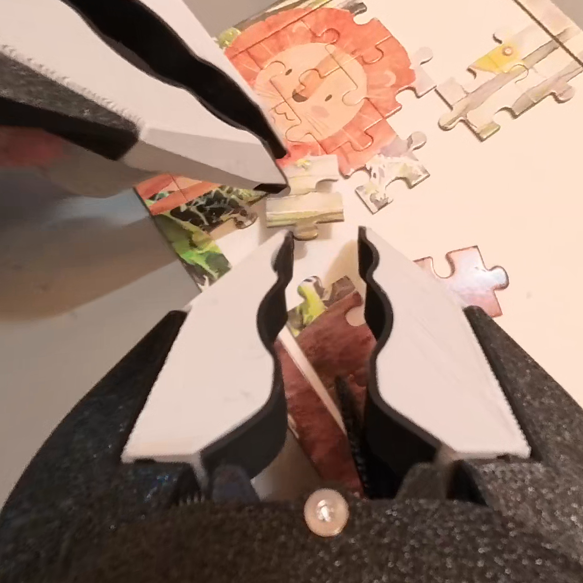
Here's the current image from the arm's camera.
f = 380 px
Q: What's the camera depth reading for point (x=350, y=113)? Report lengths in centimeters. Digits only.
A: 16.9
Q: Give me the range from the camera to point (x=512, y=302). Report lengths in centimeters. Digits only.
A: 14.6
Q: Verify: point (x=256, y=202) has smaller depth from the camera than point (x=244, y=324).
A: No.
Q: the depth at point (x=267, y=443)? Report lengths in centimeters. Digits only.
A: 7.6
